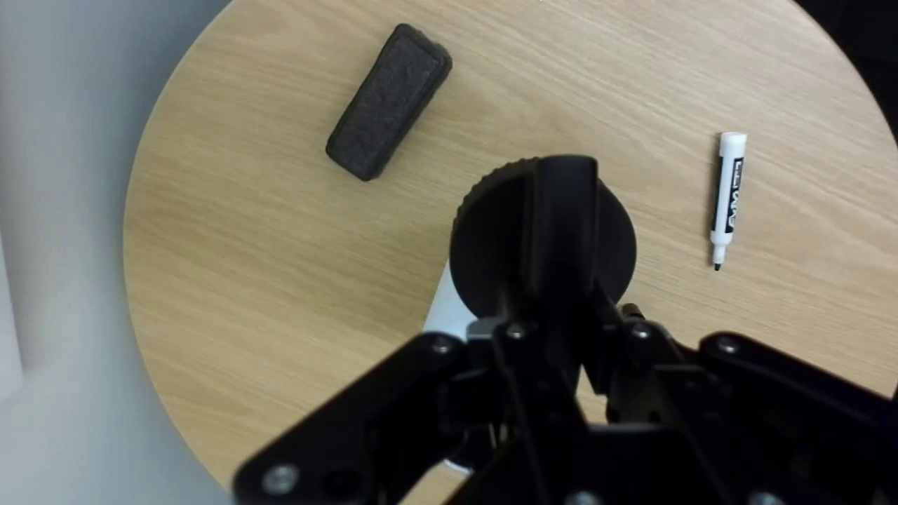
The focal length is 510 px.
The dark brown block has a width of 5.1 centimetres.
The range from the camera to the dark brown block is 41.5 centimetres.
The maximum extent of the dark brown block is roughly 12.5 centimetres.
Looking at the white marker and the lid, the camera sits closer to the lid.
